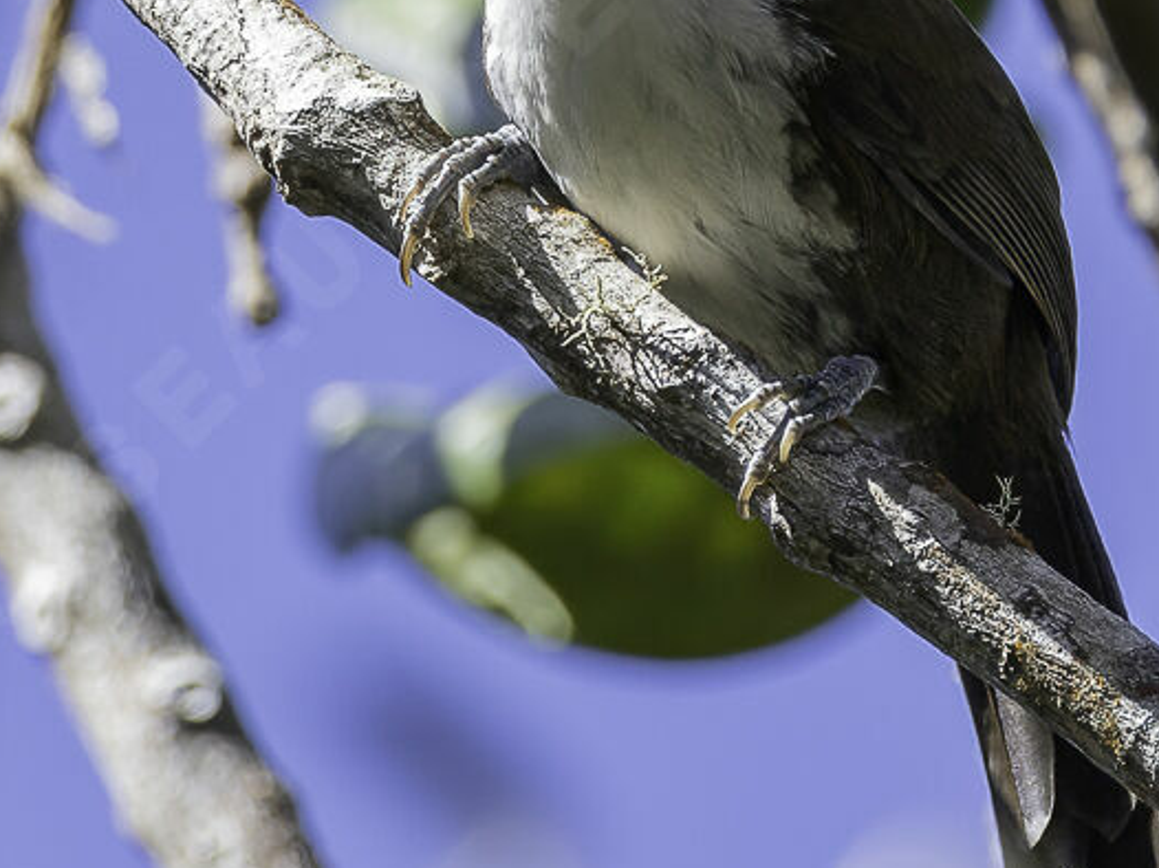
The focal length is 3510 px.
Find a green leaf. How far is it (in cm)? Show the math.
Position in the image: (571, 529)
Endpoints: (327, 439), (831, 615)
Apparent size = sqrt((831 - 327)^2 + (615 - 439)^2) = 534 px
True size: about 7.6 cm
Distance = focal length * true size / apparent size = 3510 * 7.6 / 534 = 50.0 cm
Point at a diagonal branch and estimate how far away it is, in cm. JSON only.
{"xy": [618, 320], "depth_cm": 39.5}
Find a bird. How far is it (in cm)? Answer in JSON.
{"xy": [805, 225], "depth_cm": 48.8}
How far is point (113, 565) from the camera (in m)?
0.39
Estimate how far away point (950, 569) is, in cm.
37.5
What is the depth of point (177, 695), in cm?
37.4
